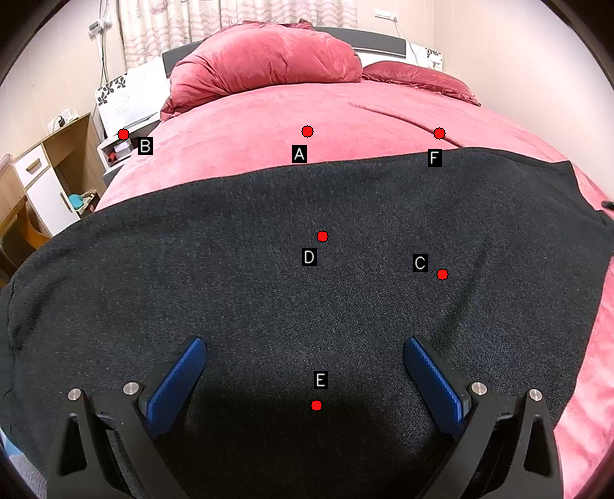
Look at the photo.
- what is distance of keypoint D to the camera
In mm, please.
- 137 mm
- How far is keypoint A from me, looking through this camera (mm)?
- 284 mm
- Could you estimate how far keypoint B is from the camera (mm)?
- 1008 mm
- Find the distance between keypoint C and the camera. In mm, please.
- 116 mm
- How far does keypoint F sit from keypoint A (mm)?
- 207 mm
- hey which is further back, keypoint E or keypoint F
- keypoint F
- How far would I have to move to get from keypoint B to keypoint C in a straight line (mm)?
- 1756 mm
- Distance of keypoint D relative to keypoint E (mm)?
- 91 mm
